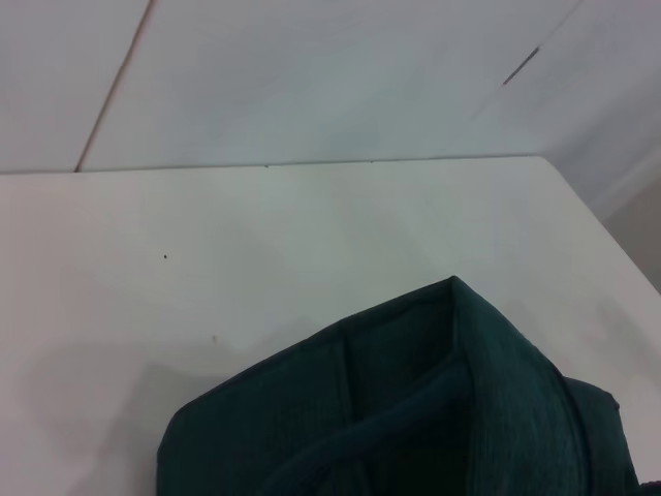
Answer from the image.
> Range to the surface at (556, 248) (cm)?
Approximately 68.6 centimeters.
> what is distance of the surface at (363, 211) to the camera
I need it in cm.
Approximately 52.4 centimeters.
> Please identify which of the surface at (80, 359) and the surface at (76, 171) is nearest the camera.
The surface at (80, 359).
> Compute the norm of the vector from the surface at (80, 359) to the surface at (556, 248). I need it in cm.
Approximately 53.1 centimeters.
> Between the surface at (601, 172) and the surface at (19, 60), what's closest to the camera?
The surface at (19, 60).
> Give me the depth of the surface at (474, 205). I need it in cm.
Approximately 64.2 centimeters.
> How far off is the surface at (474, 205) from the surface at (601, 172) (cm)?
Approximately 56.5 centimeters.
